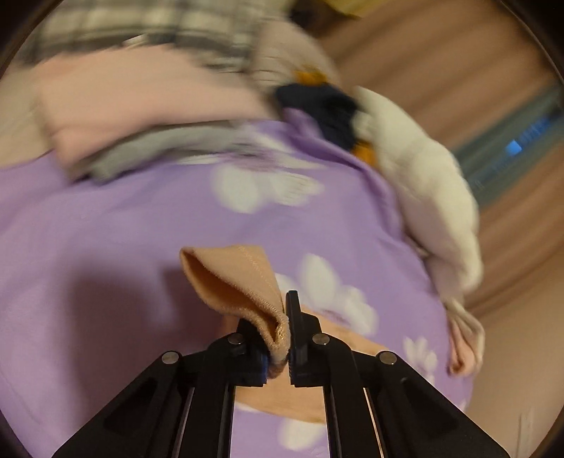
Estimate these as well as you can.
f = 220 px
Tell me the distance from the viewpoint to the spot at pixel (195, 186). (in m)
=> 0.208 meters.
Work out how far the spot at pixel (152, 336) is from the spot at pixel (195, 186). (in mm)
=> 151 millimeters.
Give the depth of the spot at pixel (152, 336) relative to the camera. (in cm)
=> 12.1 centimeters.
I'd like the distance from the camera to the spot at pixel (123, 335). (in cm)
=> 10.7 centimeters.
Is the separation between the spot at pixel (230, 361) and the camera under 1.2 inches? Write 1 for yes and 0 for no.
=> 0
